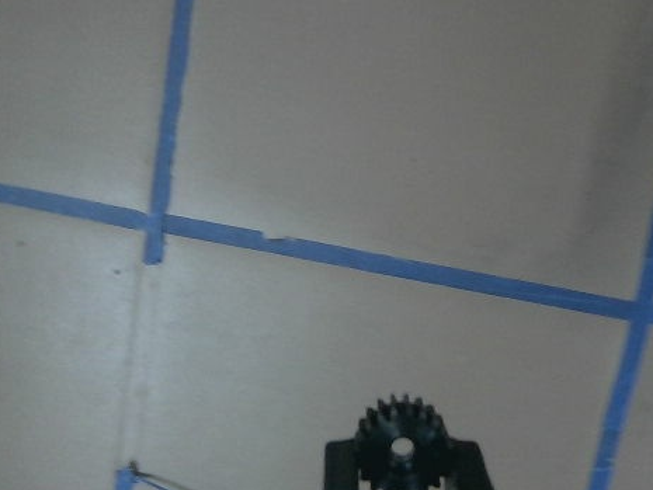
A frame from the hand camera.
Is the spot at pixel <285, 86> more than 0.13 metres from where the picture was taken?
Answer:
Yes
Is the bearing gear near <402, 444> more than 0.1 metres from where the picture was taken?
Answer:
Yes
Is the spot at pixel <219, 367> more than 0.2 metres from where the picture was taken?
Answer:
Yes
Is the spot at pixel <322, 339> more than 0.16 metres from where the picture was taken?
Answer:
Yes
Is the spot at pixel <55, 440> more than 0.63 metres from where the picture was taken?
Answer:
No
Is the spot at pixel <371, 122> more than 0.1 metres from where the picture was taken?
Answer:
Yes
